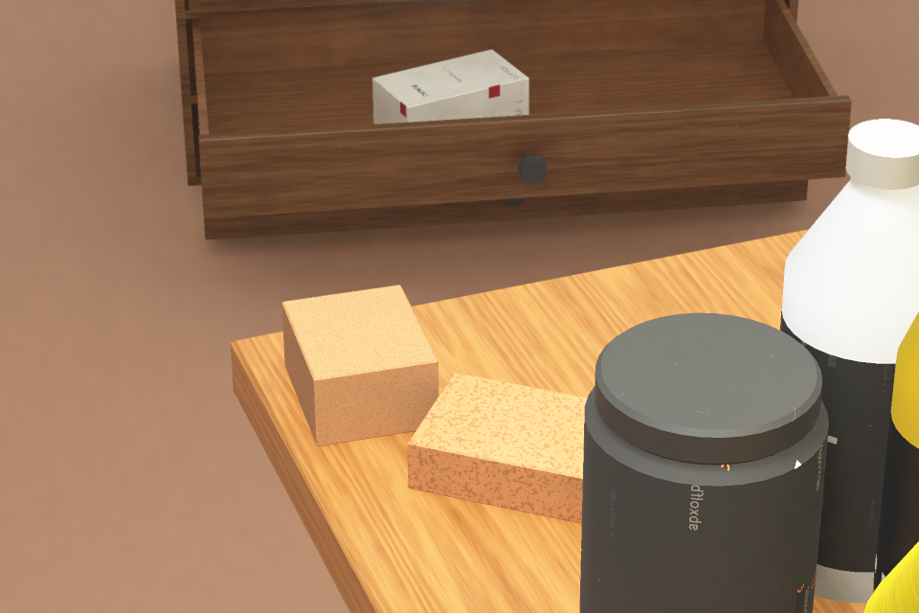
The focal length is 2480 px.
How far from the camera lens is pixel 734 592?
0.893m

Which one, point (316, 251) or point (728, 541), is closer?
point (728, 541)

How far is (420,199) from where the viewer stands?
94.47 inches

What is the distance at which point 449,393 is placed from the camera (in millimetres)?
1049

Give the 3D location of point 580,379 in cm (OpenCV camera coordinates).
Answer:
(5.4, 3.2, 110.1)

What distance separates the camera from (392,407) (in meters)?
1.056

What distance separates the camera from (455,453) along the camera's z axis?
1.012m

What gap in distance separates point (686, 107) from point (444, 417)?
139.5cm

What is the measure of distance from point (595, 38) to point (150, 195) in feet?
1.667

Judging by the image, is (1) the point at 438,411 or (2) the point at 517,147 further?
(2) the point at 517,147

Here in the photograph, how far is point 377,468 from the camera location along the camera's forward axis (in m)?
1.043

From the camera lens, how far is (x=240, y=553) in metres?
2.107

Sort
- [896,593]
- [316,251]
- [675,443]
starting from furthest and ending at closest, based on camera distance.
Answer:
[316,251]
[675,443]
[896,593]

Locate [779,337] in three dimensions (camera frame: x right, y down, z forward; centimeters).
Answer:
(11.8, 1.1, 91.3)

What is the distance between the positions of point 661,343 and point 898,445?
98 millimetres

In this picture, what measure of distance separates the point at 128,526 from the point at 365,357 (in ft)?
3.701

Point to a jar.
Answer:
(703, 470)

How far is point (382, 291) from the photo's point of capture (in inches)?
43.27
